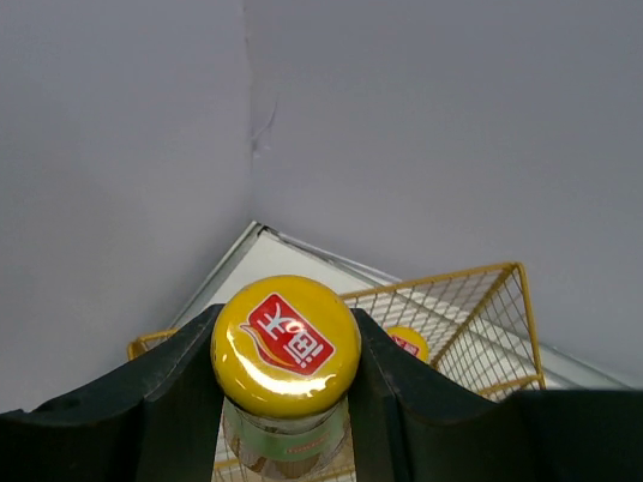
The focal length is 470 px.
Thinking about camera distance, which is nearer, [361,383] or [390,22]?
[361,383]

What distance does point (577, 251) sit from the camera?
438 millimetres

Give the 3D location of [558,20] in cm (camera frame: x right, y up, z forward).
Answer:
(15.1, 14.0, 30.7)

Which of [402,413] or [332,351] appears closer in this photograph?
[402,413]

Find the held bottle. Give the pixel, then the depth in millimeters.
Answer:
(284, 343), 100 millimeters

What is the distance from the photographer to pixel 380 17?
1.201 ft

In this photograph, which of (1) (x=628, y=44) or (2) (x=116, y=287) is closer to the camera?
(1) (x=628, y=44)

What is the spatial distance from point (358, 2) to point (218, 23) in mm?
125

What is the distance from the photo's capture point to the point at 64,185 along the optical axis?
331mm

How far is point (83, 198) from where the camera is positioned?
0.353 metres

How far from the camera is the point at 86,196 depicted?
356mm

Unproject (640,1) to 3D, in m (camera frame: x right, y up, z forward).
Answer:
(0.183, 0.137, 0.279)

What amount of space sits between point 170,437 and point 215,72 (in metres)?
0.410

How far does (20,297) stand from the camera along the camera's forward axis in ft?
1.104

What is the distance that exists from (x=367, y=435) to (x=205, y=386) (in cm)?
4.1

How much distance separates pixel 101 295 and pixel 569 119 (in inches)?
16.41

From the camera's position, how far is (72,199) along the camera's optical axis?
0.344m

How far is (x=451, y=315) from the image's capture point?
1.896 ft
